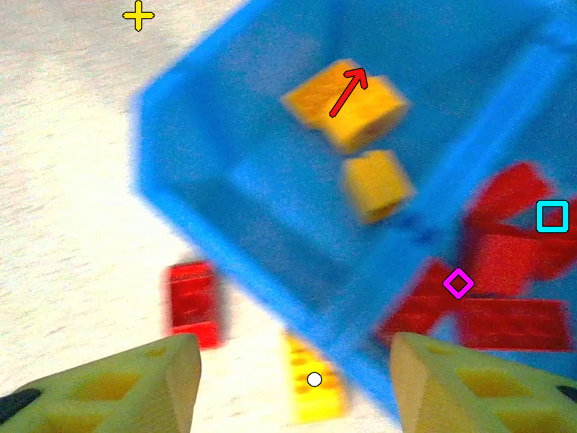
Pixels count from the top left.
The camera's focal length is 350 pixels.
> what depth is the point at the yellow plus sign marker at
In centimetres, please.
35.5
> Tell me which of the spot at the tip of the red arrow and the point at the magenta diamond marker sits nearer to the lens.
point at the magenta diamond marker
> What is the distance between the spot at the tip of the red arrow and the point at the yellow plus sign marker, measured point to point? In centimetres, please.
23.4
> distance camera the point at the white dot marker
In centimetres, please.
21.9
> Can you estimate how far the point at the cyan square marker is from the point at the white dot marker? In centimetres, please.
19.8
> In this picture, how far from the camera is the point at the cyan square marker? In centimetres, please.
24.4
